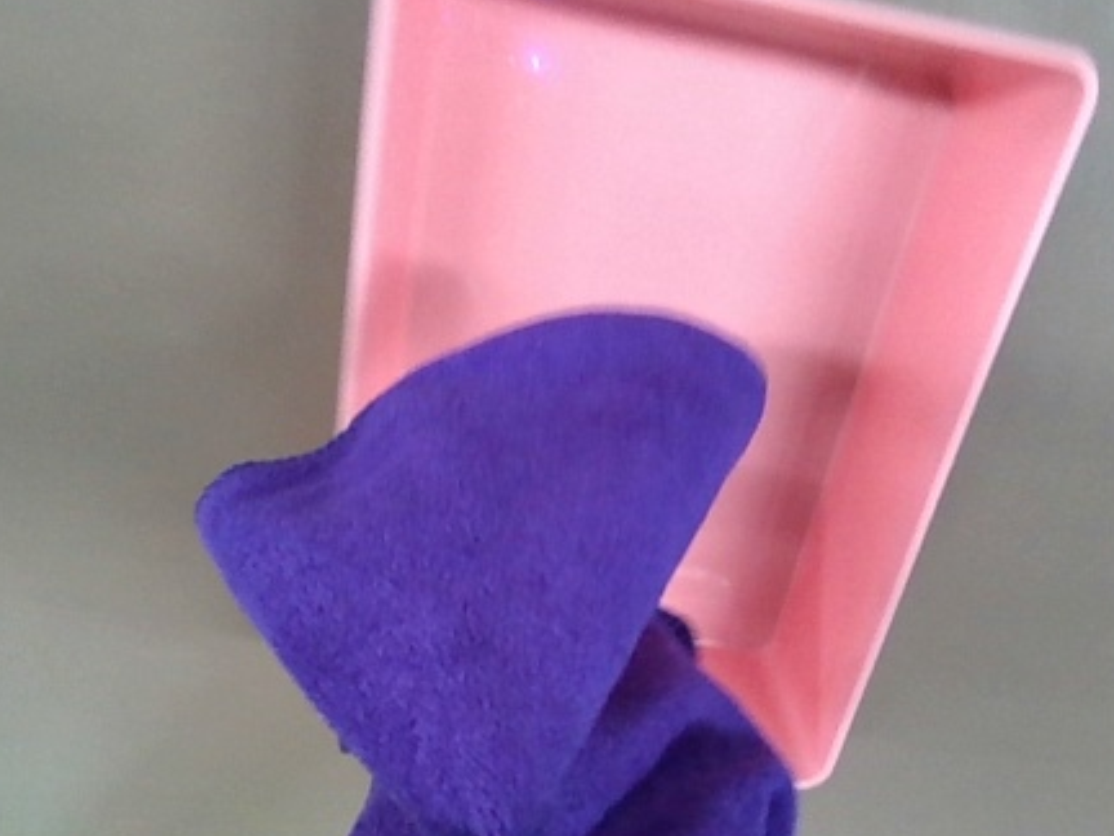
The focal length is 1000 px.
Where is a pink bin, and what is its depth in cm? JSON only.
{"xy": [818, 179], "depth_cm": 44.2}
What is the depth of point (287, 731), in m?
0.577
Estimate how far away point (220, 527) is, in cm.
18.1
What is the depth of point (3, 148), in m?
0.424
